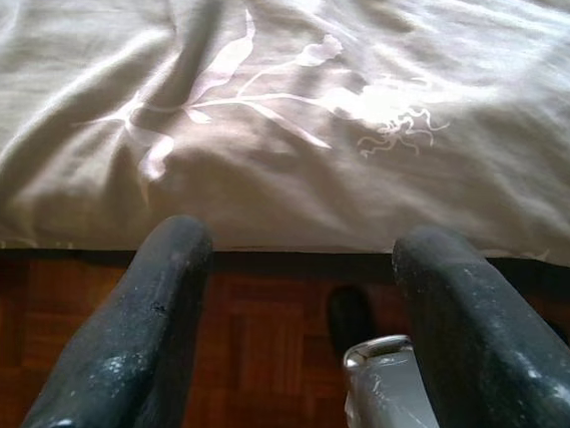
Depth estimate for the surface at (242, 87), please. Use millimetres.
269 millimetres
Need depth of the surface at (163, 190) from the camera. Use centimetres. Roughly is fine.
28 centimetres
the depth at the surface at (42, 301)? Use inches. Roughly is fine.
32 inches
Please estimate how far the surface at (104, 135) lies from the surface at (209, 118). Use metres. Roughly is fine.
0.08 metres
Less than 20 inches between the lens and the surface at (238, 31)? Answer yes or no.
yes
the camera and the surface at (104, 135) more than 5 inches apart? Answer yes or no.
yes
